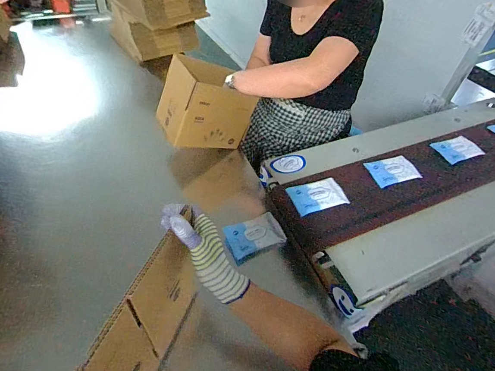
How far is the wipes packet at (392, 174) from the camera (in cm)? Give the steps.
Edge pixels: (363, 164), (422, 177)
Physical size: about 17.1 cm
Apparent size = sqrt((422 - 363)^2 + (177 - 164)^2) = 60 px
Focal length: about 300 px
Distance = focal length * physical size / apparent size = 300 * 17.1 / 60 = 85.5 cm
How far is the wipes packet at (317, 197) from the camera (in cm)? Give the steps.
Edge pixels: (292, 203), (342, 188)
Physical size: about 13.0 cm
Apparent size = sqrt((342 - 292)^2 + (203 - 188)^2) = 52 px
Distance = focal length * physical size / apparent size = 300 * 13.0 / 52 = 75.0 cm
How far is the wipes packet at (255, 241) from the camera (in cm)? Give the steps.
Edge pixels: (227, 249), (279, 224)
Physical size: about 14.2 cm
Apparent size = sqrt((279 - 227)^2 + (249 - 224)^2) = 58 px
Distance = focal length * physical size / apparent size = 300 * 14.2 / 58 = 73.4 cm
